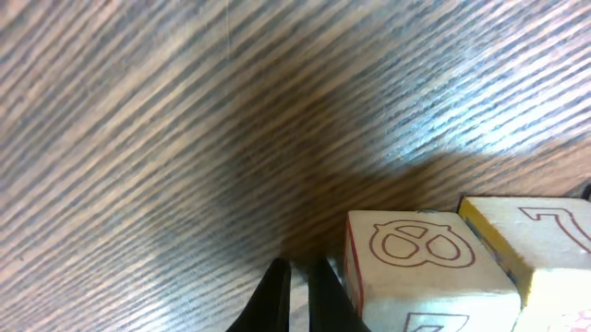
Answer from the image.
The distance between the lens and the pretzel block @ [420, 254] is 6.8 cm.
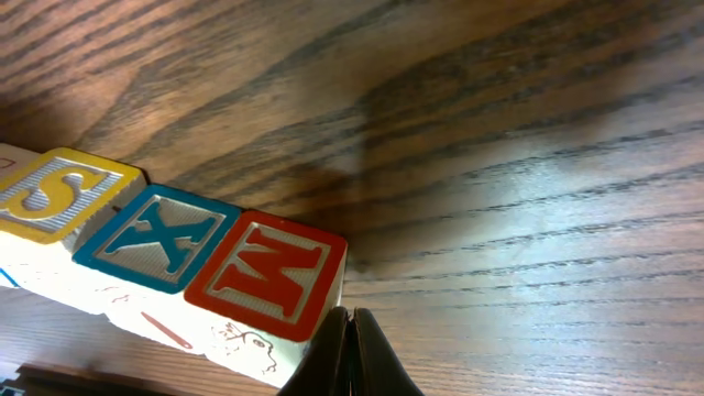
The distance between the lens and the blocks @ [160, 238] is 8.9 cm.
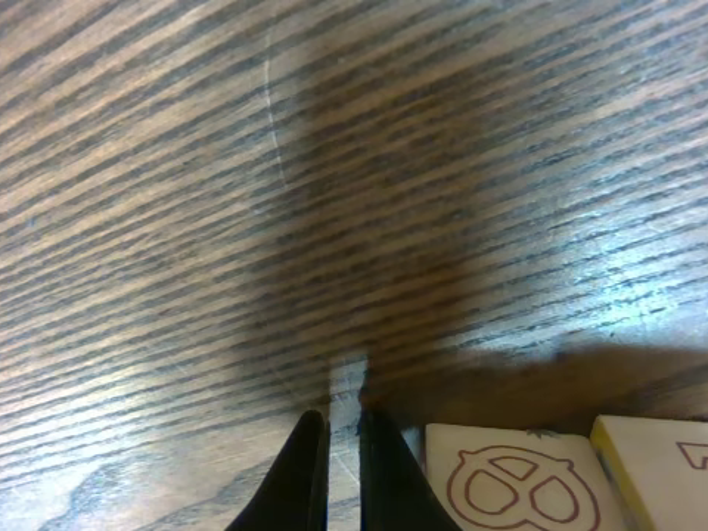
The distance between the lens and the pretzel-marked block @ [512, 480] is 7.9 cm.
